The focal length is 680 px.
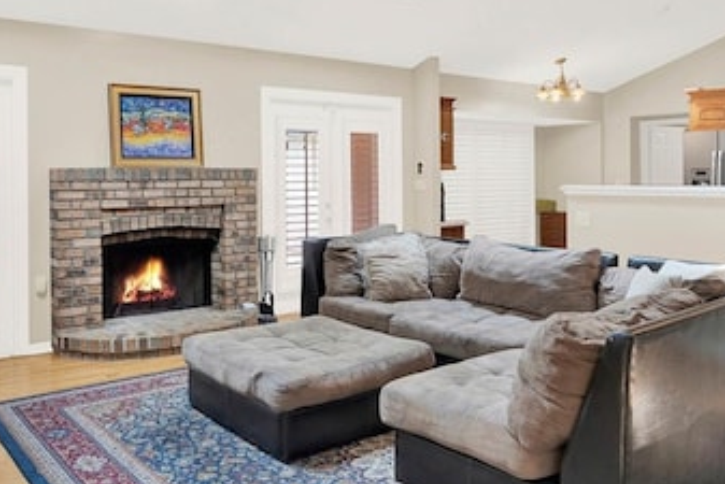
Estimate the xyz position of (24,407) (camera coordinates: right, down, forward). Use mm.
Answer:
(-1914, 928, 3815)

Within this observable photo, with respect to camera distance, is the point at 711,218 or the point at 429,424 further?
the point at 711,218

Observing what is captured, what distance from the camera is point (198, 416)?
12.1 ft

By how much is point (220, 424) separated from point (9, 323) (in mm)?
2303

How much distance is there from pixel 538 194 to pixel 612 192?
4.64 metres

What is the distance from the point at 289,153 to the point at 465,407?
4.17m

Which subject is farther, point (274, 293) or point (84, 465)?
point (274, 293)

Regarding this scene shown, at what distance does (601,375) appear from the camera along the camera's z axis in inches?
85.7

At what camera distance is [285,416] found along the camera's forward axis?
10.2 ft

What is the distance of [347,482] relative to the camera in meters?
2.95

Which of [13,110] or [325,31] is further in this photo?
[325,31]

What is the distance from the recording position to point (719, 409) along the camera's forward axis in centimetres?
261

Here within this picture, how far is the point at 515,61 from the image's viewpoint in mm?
7508

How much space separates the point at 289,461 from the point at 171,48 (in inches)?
146

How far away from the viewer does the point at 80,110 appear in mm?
5017

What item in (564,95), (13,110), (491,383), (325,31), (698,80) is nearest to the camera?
(491,383)

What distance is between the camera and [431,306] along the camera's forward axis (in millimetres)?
4431

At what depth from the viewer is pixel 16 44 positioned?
4.67 m

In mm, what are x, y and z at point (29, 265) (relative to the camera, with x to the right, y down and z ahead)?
(-2468, 170, 4888)

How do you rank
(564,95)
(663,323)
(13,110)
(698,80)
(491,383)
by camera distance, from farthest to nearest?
(698,80)
(564,95)
(13,110)
(491,383)
(663,323)

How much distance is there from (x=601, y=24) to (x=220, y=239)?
175 inches

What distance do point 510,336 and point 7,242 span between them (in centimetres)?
357

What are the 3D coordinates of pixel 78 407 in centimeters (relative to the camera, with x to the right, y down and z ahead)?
(-160, 92, 381)
